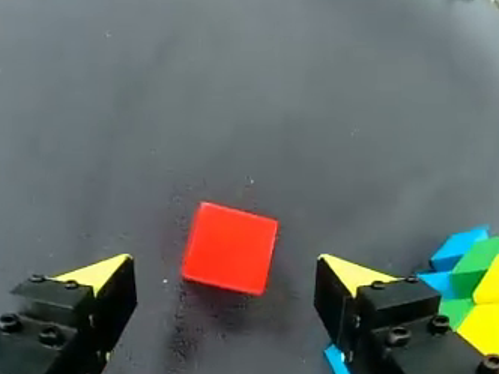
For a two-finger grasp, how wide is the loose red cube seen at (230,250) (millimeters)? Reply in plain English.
The width across the loose red cube seen at (230,250) works out to 31 millimeters.
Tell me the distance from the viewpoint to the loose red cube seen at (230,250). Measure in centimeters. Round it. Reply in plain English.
From the lens, the loose red cube seen at (230,250) is about 11 centimeters away.
